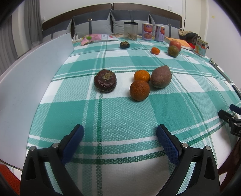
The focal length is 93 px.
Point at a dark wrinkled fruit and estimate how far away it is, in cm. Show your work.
Position in the image: (105, 82)
Edge pixels: (96, 74), (115, 88)
Apparent size = √((115 - 96)² + (88 - 74)²) = 24 px
Physical size ≈ 4.1 cm
Distance = focal length · physical size / apparent size = 93 · 4.1 / 24 = 15.9 cm
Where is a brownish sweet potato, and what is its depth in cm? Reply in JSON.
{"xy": [161, 76], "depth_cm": 14.0}
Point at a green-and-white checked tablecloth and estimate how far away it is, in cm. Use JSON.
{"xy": [120, 114], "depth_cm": 12.8}
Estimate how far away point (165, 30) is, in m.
0.983
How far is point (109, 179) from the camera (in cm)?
7.1
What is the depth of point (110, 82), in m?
0.152
